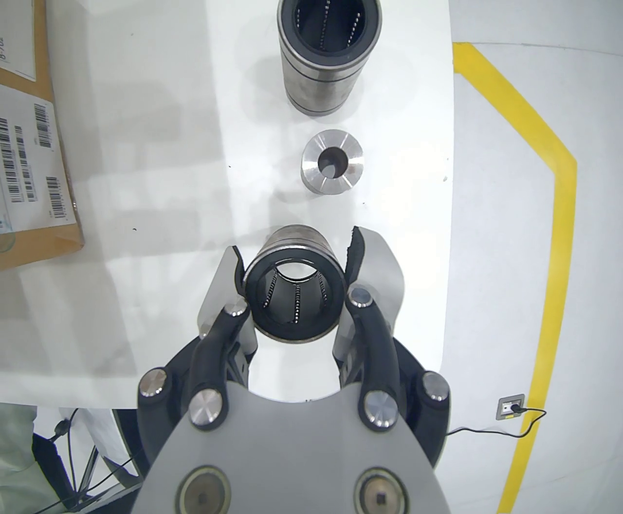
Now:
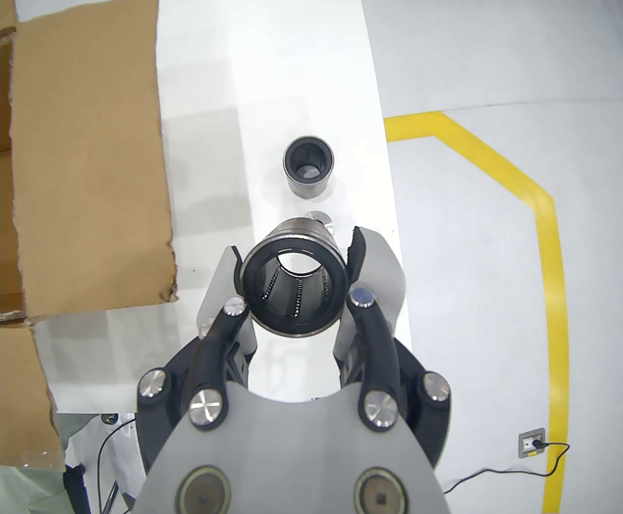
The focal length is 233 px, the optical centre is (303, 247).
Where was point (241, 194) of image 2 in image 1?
[206, 104]
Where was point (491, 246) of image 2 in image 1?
[504, 211]
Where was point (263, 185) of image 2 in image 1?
[242, 89]
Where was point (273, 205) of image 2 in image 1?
[260, 125]
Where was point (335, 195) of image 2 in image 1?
[360, 111]
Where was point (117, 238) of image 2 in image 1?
out of view
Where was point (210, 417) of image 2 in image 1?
on the gripper
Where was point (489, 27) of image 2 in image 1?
out of view
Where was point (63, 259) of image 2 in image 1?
out of view
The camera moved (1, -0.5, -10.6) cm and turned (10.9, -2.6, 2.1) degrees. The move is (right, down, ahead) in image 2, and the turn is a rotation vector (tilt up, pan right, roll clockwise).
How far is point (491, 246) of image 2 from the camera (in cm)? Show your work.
In image 1: (504, 211)
Lens distortion: too large to triangulate
Depth ≈ 85.4 cm
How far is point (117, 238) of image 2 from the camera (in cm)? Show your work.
In image 1: out of view, so can't triangulate
Depth ≈ 15.0 cm
